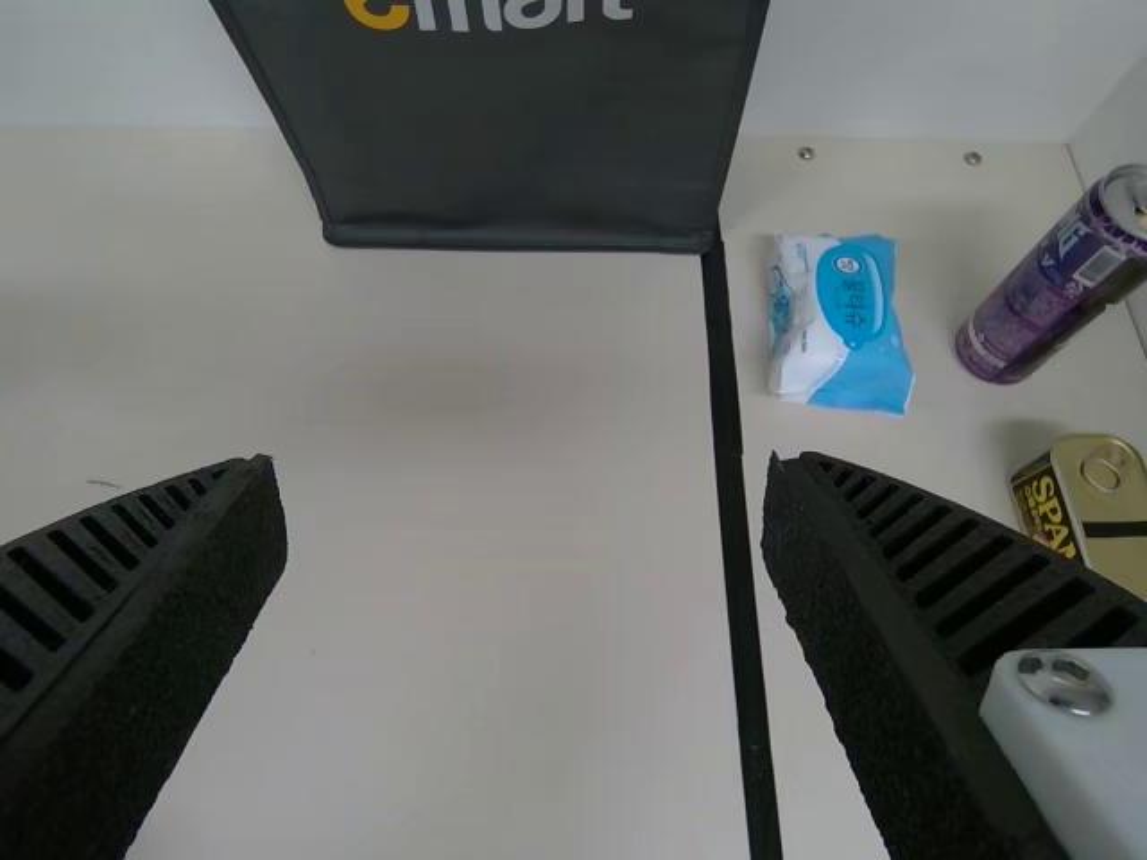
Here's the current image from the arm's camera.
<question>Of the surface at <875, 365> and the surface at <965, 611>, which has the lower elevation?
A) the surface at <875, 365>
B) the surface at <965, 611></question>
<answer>A) the surface at <875, 365></answer>
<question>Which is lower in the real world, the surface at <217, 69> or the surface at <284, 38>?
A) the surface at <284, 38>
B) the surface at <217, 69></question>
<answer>B) the surface at <217, 69></answer>
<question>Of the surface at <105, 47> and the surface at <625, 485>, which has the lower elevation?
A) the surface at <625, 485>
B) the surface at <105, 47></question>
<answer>A) the surface at <625, 485></answer>
